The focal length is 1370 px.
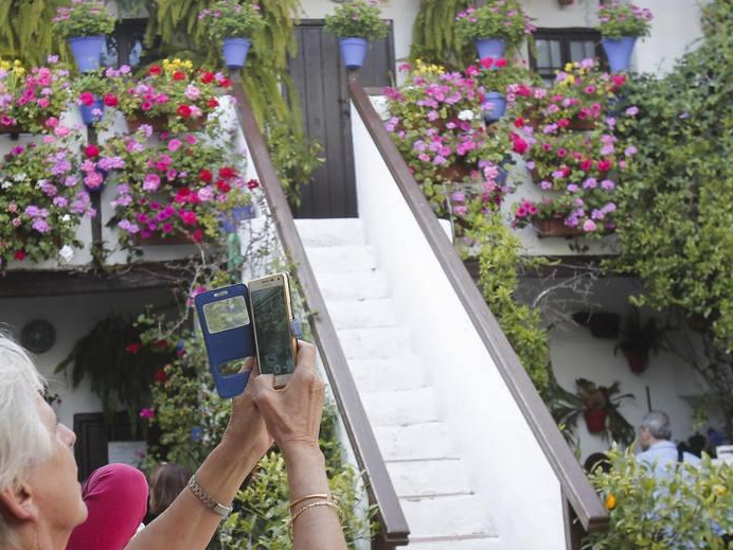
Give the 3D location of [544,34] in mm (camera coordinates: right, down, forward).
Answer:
(1418, -1918, 11212)

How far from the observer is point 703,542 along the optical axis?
19.5 feet

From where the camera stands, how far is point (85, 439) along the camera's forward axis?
10.0 meters

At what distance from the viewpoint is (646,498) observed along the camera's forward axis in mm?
5954

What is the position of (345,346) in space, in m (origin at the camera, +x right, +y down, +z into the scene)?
(-0.12, 0.42, 8.21)

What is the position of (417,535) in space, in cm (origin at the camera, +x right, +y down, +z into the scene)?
(26, 132, 696)

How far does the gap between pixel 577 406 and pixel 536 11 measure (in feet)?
10.3

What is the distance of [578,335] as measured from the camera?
11.0 metres

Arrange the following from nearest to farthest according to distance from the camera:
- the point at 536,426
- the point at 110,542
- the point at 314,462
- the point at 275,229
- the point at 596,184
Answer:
the point at 314,462, the point at 110,542, the point at 536,426, the point at 275,229, the point at 596,184

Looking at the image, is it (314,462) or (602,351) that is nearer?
(314,462)

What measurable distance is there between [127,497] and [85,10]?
726cm

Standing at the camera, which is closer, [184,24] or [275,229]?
[275,229]

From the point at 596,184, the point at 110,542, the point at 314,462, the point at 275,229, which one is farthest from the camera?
the point at 596,184

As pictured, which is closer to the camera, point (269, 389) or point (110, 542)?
point (269, 389)

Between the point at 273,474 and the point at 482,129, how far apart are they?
4.16m

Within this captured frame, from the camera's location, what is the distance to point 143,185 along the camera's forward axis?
28.6ft

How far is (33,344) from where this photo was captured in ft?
32.9

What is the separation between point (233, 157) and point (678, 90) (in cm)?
334

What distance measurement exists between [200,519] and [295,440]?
16.9 inches

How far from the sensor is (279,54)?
1014 cm

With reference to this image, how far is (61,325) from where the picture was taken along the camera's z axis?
1011 cm

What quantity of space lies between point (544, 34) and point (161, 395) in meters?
4.70

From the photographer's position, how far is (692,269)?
374 inches
